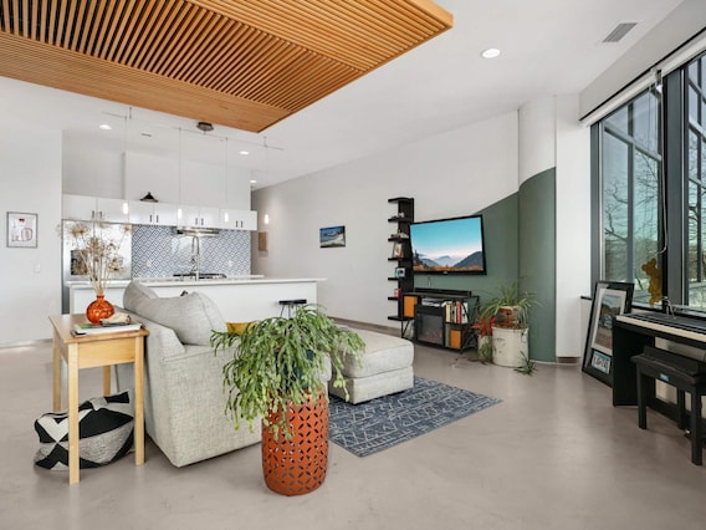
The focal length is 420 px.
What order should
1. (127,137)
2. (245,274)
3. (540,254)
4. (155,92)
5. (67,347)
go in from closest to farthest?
1. (67,347)
2. (155,92)
3. (540,254)
4. (127,137)
5. (245,274)

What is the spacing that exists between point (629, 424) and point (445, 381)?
1497mm

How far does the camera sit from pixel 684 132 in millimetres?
3224

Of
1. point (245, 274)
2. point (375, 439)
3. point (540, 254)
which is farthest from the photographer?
point (245, 274)

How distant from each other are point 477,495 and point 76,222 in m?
6.55

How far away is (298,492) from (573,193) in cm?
413

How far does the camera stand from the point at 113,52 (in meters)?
3.10

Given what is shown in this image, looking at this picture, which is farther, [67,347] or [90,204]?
[90,204]

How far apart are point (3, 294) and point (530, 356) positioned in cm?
663

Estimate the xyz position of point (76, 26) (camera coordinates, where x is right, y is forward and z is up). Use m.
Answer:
(-1.83, 2.75, 1.57)

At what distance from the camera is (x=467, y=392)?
3.68 metres

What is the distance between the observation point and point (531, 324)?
4.81 m

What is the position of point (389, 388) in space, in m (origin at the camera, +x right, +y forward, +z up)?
(0.30, 3.48, -1.03)

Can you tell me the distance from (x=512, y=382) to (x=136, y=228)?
20.7 ft

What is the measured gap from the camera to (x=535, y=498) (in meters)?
2.05

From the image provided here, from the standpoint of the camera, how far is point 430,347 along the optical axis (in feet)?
18.6

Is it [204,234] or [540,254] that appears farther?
[204,234]

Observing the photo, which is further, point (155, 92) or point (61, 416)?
point (155, 92)

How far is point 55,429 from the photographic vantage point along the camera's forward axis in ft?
7.58

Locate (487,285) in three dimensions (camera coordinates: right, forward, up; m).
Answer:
(1.76, 5.49, -0.27)

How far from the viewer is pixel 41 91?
4.50m

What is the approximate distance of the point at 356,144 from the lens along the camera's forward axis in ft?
21.5

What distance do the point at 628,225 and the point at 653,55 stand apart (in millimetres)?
1513
